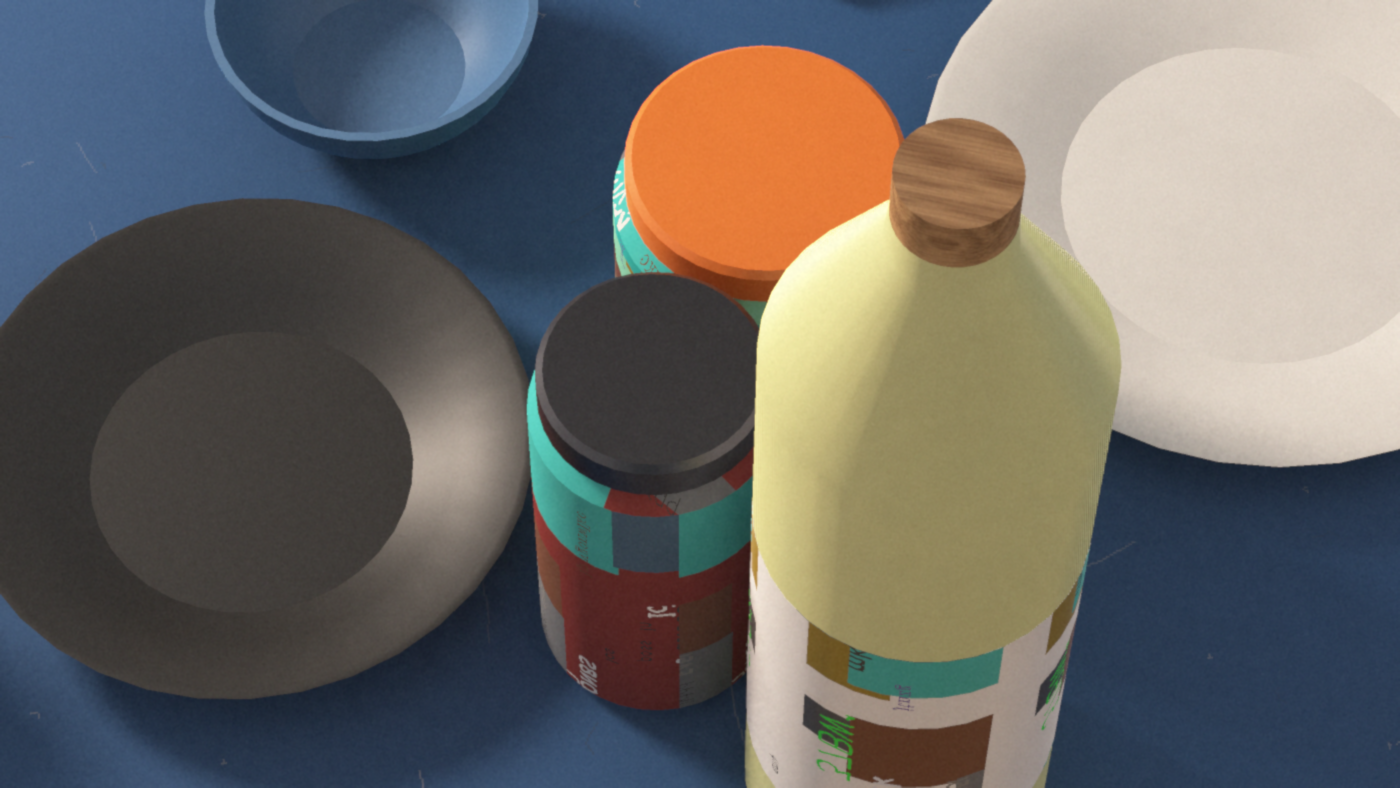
The actual distance between the plate at <254, 448> and the bowl at <370, 67> is close to fifteen centimetres.
Between pixel <209, 701> and pixel <1210, 222>, the distance is thirty-five centimetres.
The distance between the lens and the bottle at <924, 483> is ninety-one centimetres.
The direct distance between the bottle at <924, 483> and pixel <1321, 290> works out to thirty-four centimetres.
From where the picture was taken, the jar at <646, 488> is about one hundred three centimetres away.
The camera depth at the bowl at <370, 67> is one hundred twenty-six centimetres.
As the crow flies, pixel <1291, 267> to the jar at <646, 488> is twenty-eight centimetres.
